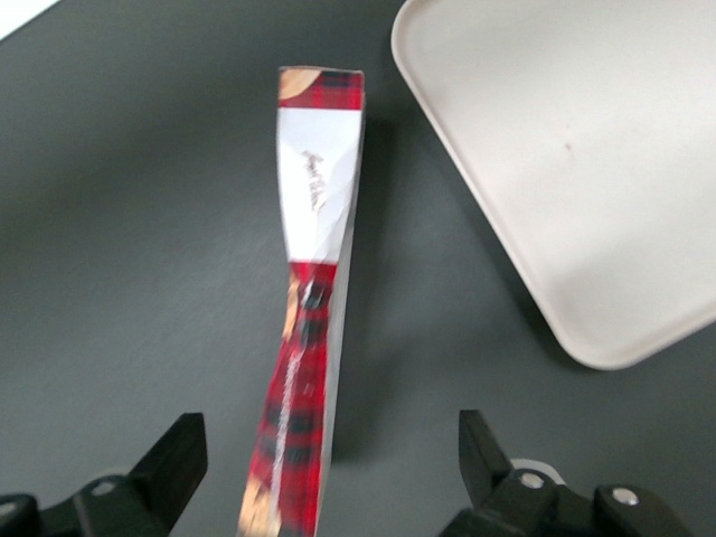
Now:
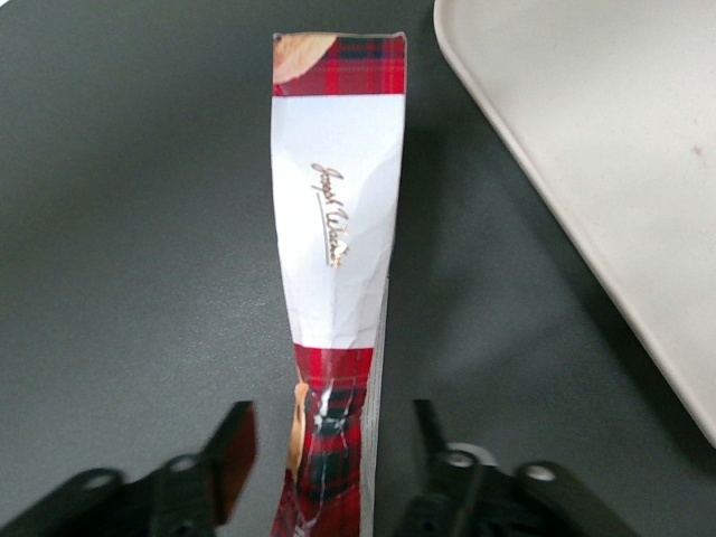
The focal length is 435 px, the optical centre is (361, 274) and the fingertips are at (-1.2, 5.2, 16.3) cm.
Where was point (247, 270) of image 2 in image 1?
[252, 218]
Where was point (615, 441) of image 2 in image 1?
[503, 345]
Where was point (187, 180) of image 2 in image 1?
[204, 150]
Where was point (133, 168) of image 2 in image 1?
[161, 139]
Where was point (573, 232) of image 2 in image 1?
[480, 200]
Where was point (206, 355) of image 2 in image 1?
[221, 279]
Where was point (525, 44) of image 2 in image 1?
[456, 62]
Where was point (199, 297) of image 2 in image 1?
[215, 237]
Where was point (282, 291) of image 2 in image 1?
[281, 230]
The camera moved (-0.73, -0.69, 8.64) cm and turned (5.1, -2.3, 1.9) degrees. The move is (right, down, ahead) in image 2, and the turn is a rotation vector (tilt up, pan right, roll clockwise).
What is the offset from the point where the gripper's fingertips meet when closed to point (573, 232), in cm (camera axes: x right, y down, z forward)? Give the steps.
Same point in image 1: (480, 200)
Lens distortion: small
Corrected for the turn = (480, 200) rotated by (-5.1, 2.3, -1.9) degrees = (496, 235)
Disparity in x = 496 - 573 = -77 px
Pixels from centre = 496 - 361 = 135 px
Depth = (focal length · move right - pixels from centre · move ahead) / disparity = (435 · (-0.73) - 135 · 8.64) / (-77) = (-317.55 - 1166.4) / (-77) = -1483.95 / (-77) = 19.3 cm
Right of the camera = (x - centre x) · depth / focal length = (573 - 361) · 19.3 / 435 = 9.4 cm
Down from the camera = (y - centre y) · depth / focal length = (232 - 274) · 19.3 / 435 = -1.9 cm
Offset = (right, down, depth) - fingertips = (9.4, -1.9, 19.3) - (-1.2, 5.2, 16.3) = (10.6, -7.1, 3.0) cm
Would closing now pinch that exact spot? no
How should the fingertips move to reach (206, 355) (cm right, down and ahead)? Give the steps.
Same point in image 1: (221, 279)
Lens distortion: small
Corrected for the turn = (221, 279) rotated by (-5.1, 2.3, -1.9) degrees = (240, 322)
Disparity in x = 240 - 206 = 34 px
Pixels from centre = 240 - 361 = -121 px
Depth = (focal length · move right - pixels from centre · move ahead) / disparity = (435 · (-0.73) - (-121) · 8.64) / 34 = (-317.55 - (-1045.44)) / 34 = 727.89 / 34 = 21.4 cm
Right of the camera = (x - centre x) · depth / focal length = (206 - 361) · 21.4 / 435 = -7.6 cm
Down from the camera = (y - centre y) · depth / focal length = (355 - 274) · 21.4 / 435 = 4.0 cm
Offset = (right, down, depth) - fingertips = (-7.6, 4.0, 21.4) - (-1.2, 5.2, 16.3) = (-6.4, -1.2, 5.1) cm
Would closing now pinch that exact spot? no
